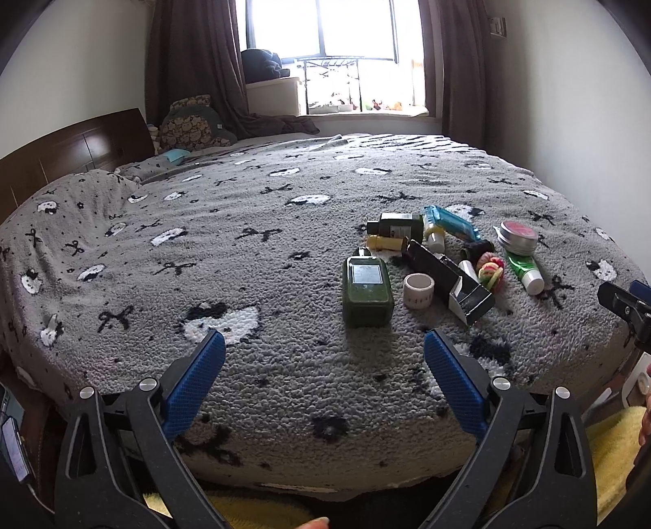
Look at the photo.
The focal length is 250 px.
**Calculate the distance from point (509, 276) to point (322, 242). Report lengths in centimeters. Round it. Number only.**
28

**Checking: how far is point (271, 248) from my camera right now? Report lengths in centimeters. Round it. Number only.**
38

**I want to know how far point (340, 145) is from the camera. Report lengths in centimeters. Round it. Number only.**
100

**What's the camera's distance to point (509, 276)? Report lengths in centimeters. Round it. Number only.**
27

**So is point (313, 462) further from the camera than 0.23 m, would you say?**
No.

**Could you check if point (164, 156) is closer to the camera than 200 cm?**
Yes.

